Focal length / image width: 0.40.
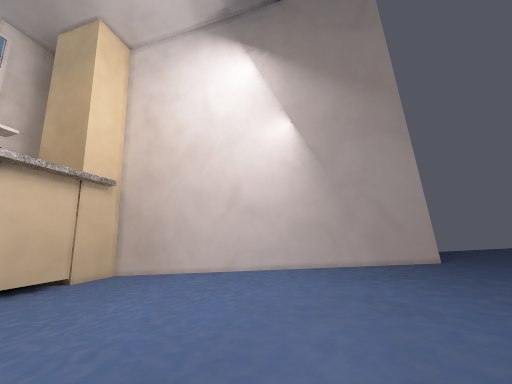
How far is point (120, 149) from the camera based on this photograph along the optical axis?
2306 millimetres

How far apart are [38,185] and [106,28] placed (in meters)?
1.880

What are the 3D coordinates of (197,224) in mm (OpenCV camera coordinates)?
(-532, 296, 1947)

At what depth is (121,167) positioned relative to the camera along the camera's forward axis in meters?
2.290

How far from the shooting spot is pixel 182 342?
54.7cm

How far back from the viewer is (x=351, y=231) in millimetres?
1618

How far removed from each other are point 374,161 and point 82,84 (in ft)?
9.194

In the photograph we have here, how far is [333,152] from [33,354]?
6.135 feet

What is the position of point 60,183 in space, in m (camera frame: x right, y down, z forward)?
(-1.570, -0.068, 1.719)

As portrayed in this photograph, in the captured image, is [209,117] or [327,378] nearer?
[327,378]

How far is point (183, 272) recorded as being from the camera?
6.201 feet

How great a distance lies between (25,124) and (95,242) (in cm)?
159.0

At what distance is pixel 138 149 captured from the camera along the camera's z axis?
7.522 feet

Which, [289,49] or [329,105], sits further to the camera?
[289,49]

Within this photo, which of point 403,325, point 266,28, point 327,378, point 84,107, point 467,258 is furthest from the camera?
point 266,28

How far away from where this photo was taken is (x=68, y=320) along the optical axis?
79.6cm

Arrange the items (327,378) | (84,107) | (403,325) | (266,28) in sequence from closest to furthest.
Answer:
(327,378) → (403,325) → (84,107) → (266,28)

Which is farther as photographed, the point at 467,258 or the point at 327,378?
the point at 467,258

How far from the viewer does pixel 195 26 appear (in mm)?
2409

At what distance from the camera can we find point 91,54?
2.173 metres

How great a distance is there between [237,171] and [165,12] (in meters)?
1.887

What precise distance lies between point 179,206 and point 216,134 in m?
0.778

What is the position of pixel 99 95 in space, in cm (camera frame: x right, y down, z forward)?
(-156.3, -96.4, 213.8)
